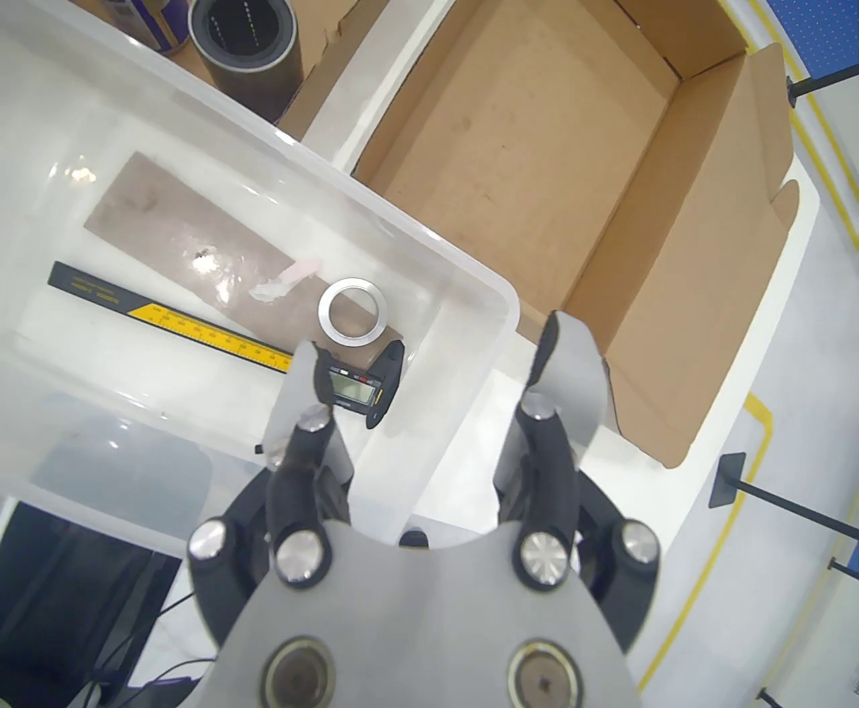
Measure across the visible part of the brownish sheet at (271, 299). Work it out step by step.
Actual span ~ 20.5 cm
Opposite edges: (109, 187), (368, 366)
Span in the image = sqrt((368 - 109)**2 + (366 - 187)**2) = 315 px
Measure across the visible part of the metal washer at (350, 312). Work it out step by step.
Actual span ~ 4.8 cm
Opposite edges: (318, 312), (387, 312)
Span in the image = 387 - 318 = 69 px
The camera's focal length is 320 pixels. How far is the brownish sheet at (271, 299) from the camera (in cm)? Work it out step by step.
Distance from the camera = focal length * actual span / span in the image = 320 * 20.5 / 315 = 20.8 cm
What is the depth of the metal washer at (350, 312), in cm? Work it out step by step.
Distance from the camera = focal length * actual span / span in the image = 320 * 4.8 / 69 = 22.3 cm
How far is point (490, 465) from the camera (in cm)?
30.2
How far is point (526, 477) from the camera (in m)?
0.069
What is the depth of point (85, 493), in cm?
14.0
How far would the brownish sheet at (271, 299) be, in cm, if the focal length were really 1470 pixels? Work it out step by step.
Distance from the camera = focal length * actual span / span in the image = 1470 * 20.5 / 315 = 95.7 cm
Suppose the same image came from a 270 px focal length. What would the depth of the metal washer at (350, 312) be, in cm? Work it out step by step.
Distance from the camera = focal length * actual span / span in the image = 270 * 4.8 / 69 = 18.8 cm
